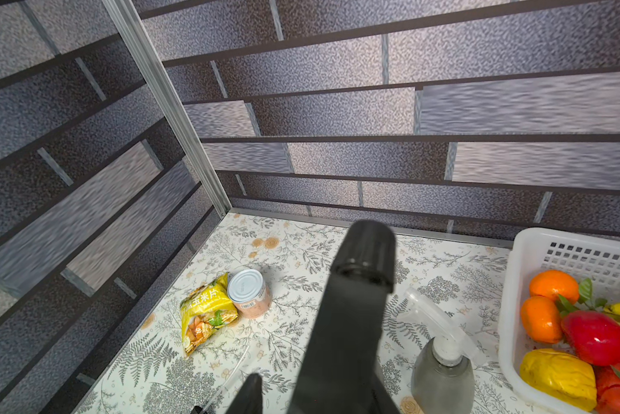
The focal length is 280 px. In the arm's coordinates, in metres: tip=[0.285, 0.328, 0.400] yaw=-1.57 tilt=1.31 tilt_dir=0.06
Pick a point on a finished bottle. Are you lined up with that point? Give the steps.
Finished bottle: pixel (442, 378)
Where the gripper would land, going straight down: below the image
Gap right in the image ≈ 0.099 m
Gap up in the image ≈ 0.096 m
Image right, in the arm's axes = (cos(yaw), sin(yaw)) = (cos(-1.57), sin(-1.57)) = (0.001, -1.000)
Image up, in the arm's axes = (-sin(yaw), cos(yaw)) = (1.000, 0.001)
Move = gap right · image right + gap up · image up = 0.099 · (0.001, -1.000) + 0.096 · (1.000, 0.001) = (0.096, -0.099) m
Goal = tip + move = (0.285, 0.328) + (0.096, -0.099) = (0.381, 0.229) m
Length of the move = √(0.096² + (-0.099)²) = 0.138 m
Lined up (within 0.02 m)? 0.138 ≥ 0.02, so no
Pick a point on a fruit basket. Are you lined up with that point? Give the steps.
Fruit basket: pixel (516, 324)
Where the gripper would land, going straight down: below the image
Gap right in the image ≈ 0.222 m
Gap up in the image ≈ 0.167 m
Image right, in the arm's axes = (cos(yaw), sin(yaw)) = (cos(-1.57), sin(-1.57)) = (0.001, -1.000)
Image up, in the arm's axes = (-sin(yaw), cos(yaw)) = (1.000, 0.001)
Move = gap right · image right + gap up · image up = 0.222 · (0.001, -1.000) + 0.167 · (1.000, 0.001) = (0.167, -0.222) m
Goal = tip + move = (0.285, 0.328) + (0.167, -0.222) = (0.452, 0.106) m
Length of the move = √(0.167² + (-0.222)²) = 0.278 m
Lined up (within 0.02 m)? 0.278 ≥ 0.02, so no
